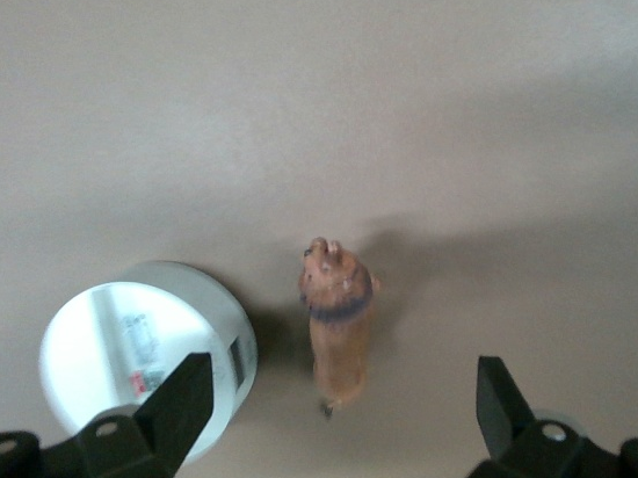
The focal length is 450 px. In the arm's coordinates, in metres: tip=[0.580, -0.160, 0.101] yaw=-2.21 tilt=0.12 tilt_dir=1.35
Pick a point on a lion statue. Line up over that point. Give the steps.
Lion statue: at (336, 321)
Where the gripper would land: (364, 325)
Gap right in the picture ~ -0.011 m
Gap up in the picture ~ 0.008 m
Picture right, in the arm's axes = (cos(yaw), sin(yaw)) = (cos(-2.21), sin(-2.21)) = (-0.597, -0.803)
Picture up, in the arm's axes = (-sin(yaw), cos(yaw)) = (0.803, -0.597)
Move = gap right * picture right + gap up * picture up = -0.011 * (-0.597, -0.803) + 0.008 * (0.803, -0.597) = (0.013, 0.004) m
Goal = tip + move = (0.580, -0.160) + (0.013, 0.004) = (0.593, -0.156) m
Length of the move = sqrt(0.013**2 + 0.004**2) = 0.014 m
Lined up before moving (within 0.02 m)? 0.014 < 0.02, so yes
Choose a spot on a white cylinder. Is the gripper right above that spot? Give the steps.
White cylinder: at (144, 353)
Where the gripper would land: (364, 325)
Gap right in the picture ~ -0.131 m
Gap up in the picture ~ -0.028 m
Picture right, in the arm's axes = (cos(yaw), sin(yaw)) = (cos(-2.21), sin(-2.21)) = (-0.597, -0.803)
Picture up, in the arm's axes = (-sin(yaw), cos(yaw)) = (0.803, -0.597)
Move = gap right * picture right + gap up * picture up = -0.131 * (-0.597, -0.803) + (-0.028) * (0.803, -0.597) = (0.056, 0.122) m
Goal = tip + move = (0.580, -0.160) + (0.056, 0.122) = (0.636, -0.038) m
Length of the move = sqrt(0.056**2 + 0.122**2) = 0.134 m
Lined up (within 0.02 m)? 0.134 >= 0.02, so no
